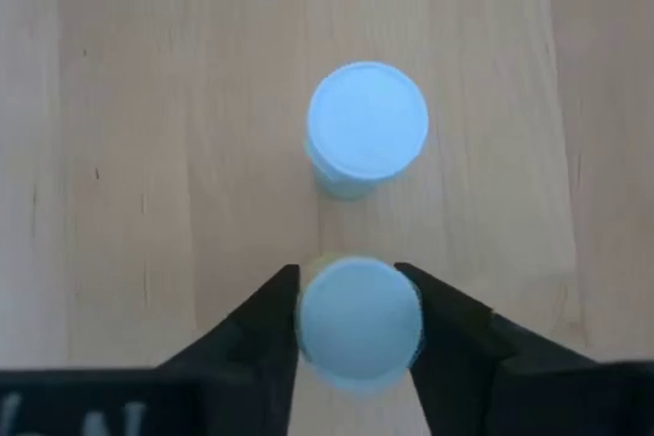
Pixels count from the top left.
At what distance from the camera does the round white cap seen at (360, 321) appear? A rough figure will do.
8 cm.
Tell me if the round white cap seen at (360, 321) would slide into a 1 cm opening without touching the sides.
No.
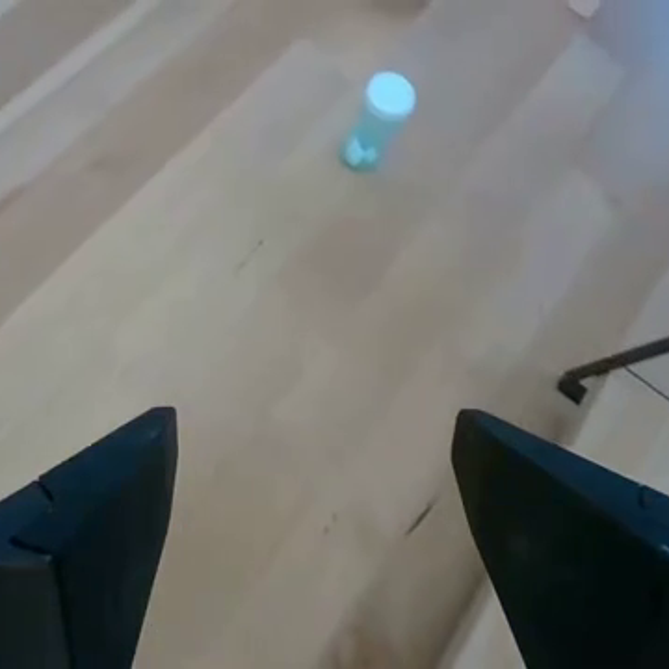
At what distance from the camera does the round white cap appear? A rough figure will do.
32 cm.
